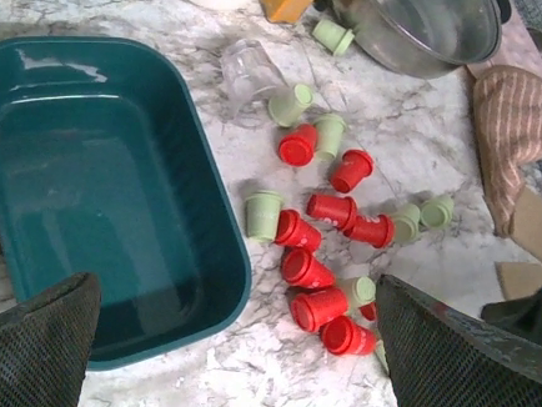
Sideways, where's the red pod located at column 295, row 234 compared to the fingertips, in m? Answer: Should be 0.056 m right.
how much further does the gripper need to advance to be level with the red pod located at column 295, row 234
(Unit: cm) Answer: The red pod located at column 295, row 234 is 19.5 cm ahead.
